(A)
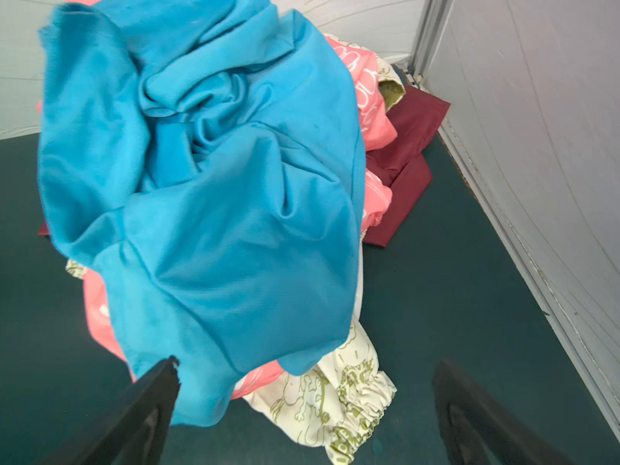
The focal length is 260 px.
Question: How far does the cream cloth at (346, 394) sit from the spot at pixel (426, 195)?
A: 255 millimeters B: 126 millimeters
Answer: A

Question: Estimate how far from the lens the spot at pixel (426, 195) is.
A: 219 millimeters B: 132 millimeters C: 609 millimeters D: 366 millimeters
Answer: D

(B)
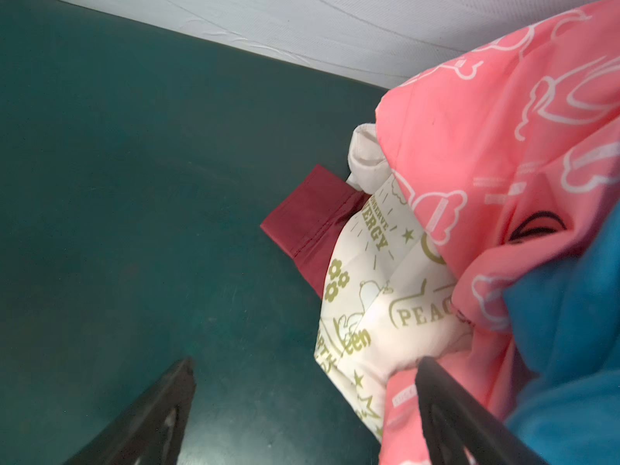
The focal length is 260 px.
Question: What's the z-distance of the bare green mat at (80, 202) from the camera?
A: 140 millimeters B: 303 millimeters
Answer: B

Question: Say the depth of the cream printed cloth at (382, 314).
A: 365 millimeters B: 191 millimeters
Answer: B

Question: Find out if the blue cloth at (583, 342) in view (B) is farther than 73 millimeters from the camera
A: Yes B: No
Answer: A

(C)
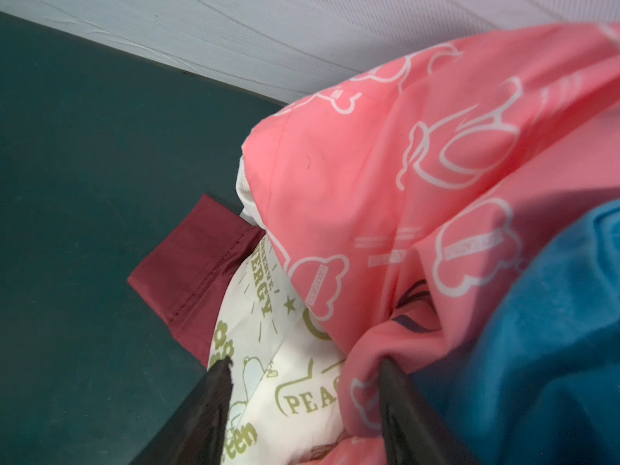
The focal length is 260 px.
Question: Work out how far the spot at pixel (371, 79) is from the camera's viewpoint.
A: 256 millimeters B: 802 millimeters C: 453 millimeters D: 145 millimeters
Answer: D

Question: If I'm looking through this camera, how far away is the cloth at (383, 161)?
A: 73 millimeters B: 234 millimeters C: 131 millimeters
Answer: C

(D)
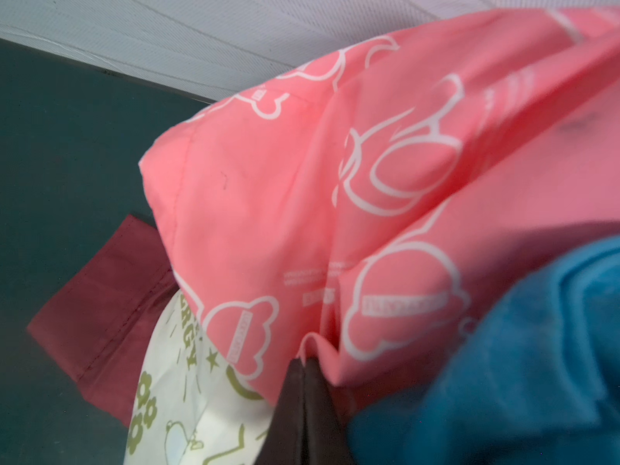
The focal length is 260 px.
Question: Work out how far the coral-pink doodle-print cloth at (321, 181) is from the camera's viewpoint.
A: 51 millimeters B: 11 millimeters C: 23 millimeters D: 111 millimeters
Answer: D

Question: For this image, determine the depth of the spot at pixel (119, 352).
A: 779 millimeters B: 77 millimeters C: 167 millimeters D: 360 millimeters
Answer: C

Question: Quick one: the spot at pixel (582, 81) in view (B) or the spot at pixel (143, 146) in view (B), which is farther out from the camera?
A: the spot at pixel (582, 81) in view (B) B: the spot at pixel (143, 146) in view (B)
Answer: B

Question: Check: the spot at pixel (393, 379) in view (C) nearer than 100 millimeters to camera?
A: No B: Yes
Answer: B

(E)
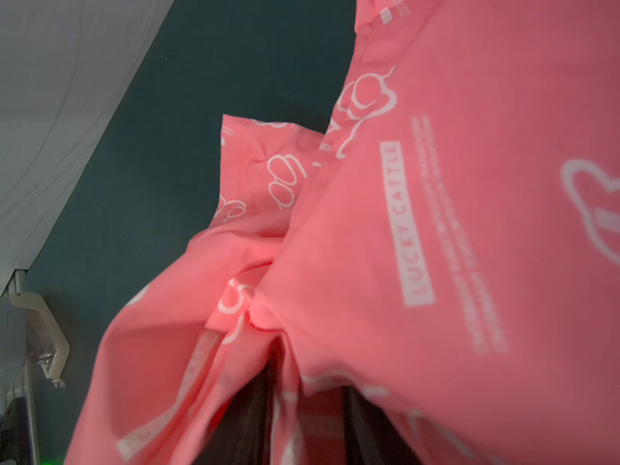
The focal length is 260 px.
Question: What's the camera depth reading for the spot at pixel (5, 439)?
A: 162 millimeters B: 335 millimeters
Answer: B

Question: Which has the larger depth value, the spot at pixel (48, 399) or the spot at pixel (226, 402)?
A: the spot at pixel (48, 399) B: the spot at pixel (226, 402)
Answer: A

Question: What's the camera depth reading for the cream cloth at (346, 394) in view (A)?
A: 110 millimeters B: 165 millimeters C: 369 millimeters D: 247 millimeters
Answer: D

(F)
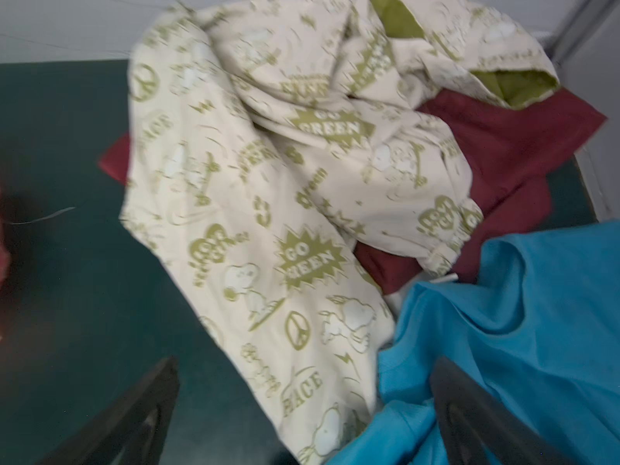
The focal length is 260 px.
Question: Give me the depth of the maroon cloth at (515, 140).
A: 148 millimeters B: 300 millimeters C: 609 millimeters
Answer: B

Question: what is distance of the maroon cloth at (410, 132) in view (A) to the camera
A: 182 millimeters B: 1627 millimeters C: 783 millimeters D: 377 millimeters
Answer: D

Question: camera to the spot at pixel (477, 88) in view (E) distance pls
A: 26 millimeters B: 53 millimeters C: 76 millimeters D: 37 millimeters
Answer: C

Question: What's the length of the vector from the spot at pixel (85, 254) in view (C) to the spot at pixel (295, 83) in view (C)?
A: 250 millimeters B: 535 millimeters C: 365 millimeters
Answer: A

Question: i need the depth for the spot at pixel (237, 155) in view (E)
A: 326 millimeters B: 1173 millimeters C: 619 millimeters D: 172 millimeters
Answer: D

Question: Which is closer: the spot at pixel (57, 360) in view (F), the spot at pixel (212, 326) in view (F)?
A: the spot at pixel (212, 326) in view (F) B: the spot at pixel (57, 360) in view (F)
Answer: A

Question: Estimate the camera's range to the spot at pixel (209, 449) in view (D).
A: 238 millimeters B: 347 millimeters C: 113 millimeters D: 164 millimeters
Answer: C

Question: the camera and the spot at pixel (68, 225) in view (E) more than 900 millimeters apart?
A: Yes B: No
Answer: B

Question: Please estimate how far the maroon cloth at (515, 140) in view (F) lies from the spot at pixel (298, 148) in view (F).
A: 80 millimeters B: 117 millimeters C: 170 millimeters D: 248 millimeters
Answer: D

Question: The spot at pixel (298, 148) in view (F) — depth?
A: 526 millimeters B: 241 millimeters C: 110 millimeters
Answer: B

